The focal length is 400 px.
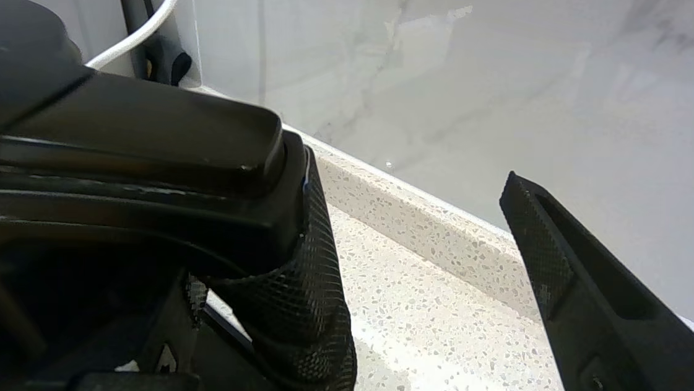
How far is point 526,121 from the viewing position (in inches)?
9.79

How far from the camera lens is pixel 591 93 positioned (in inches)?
8.73

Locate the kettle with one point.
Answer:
[106, 152]

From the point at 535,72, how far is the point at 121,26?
1.258ft

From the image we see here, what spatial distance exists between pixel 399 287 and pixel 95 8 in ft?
1.229

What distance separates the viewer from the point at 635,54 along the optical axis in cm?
20.4

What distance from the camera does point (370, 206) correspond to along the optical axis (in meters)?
0.302

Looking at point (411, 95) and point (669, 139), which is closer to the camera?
point (669, 139)

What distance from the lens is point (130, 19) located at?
0.395m

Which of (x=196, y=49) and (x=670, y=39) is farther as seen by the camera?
(x=196, y=49)

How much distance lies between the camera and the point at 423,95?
28.4cm

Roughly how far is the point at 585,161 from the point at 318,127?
212mm

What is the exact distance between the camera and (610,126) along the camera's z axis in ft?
0.732

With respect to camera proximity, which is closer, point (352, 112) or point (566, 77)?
point (566, 77)

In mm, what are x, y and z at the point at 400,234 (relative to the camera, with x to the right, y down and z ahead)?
(39, 29, 295)

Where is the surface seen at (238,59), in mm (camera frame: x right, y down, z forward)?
(-105, -132, 386)

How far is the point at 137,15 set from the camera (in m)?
0.398
